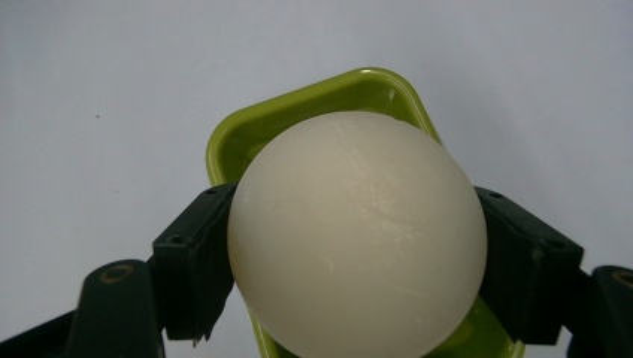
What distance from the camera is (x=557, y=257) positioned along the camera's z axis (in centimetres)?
6.4

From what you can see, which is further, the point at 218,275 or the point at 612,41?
the point at 612,41

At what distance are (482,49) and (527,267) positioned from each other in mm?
151

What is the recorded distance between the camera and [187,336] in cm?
6.9

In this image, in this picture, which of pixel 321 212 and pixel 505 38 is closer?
pixel 321 212

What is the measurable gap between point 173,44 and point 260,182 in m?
0.157

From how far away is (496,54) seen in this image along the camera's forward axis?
177mm

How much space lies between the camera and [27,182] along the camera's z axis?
17.3 cm

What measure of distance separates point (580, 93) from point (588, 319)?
15.6 cm

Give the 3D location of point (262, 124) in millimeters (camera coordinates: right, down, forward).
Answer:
(-23, -23, 139)

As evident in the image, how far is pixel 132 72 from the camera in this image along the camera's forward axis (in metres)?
0.187

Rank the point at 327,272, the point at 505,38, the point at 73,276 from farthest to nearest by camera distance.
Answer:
the point at 505,38
the point at 73,276
the point at 327,272

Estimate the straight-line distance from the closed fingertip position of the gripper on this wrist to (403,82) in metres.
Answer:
0.058

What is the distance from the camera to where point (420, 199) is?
71 mm

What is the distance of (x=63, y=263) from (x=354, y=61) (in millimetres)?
184

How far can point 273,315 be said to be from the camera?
7.4 centimetres

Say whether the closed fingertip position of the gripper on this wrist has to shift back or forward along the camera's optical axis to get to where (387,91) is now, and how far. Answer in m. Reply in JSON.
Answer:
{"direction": "forward", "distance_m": 0.026}

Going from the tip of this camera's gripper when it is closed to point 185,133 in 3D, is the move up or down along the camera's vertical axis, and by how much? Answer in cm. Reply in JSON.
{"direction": "up", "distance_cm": 3.1}

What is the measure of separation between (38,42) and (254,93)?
141mm

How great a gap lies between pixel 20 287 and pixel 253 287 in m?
0.158

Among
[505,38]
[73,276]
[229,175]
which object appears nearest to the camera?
[229,175]

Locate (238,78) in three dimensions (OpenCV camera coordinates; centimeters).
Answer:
(-4.4, -5.7, 18.2)

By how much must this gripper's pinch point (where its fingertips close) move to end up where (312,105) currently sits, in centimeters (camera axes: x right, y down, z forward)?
(-1.0, -3.8, 2.7)

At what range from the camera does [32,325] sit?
0.154 metres

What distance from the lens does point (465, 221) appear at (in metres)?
0.075

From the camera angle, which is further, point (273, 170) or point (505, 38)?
point (505, 38)

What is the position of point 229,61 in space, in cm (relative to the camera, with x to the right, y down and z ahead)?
(-5.0, -6.7, 18.5)
